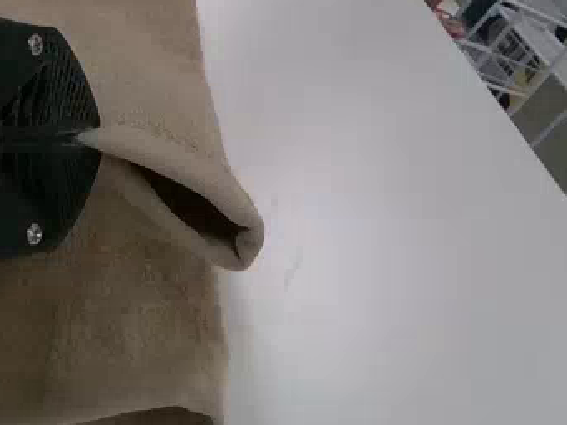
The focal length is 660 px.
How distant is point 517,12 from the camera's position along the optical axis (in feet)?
7.367

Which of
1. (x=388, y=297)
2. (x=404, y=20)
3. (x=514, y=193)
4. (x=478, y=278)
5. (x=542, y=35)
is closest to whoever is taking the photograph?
(x=388, y=297)

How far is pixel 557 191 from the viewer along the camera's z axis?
24.20 inches

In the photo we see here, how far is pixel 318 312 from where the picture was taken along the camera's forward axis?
37.1 cm

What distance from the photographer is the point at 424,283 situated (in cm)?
43.1

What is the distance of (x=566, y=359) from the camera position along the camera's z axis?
1.454 feet

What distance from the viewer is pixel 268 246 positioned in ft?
1.274

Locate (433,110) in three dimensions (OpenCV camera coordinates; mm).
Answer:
(143, -98, 613)

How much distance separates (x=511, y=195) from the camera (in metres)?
0.570

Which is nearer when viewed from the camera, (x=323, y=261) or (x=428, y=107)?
(x=323, y=261)

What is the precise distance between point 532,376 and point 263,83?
283 millimetres

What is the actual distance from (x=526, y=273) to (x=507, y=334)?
0.079m

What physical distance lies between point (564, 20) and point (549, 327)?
67.30 inches

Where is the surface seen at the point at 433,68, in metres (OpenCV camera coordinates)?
(0.160, -0.154, 0.684)

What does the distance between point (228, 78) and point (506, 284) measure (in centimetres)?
25.5

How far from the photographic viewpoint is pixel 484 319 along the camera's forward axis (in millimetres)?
433

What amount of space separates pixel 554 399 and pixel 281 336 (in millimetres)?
186

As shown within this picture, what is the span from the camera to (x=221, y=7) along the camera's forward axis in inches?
22.33

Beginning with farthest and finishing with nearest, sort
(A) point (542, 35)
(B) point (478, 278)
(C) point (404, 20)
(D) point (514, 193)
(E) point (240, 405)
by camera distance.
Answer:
(A) point (542, 35), (C) point (404, 20), (D) point (514, 193), (B) point (478, 278), (E) point (240, 405)

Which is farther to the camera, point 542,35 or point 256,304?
point 542,35

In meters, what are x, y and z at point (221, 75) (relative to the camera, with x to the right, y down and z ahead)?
(-0.046, -0.104, 0.491)

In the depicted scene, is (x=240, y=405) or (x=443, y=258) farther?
(x=443, y=258)

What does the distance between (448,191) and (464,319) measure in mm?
132
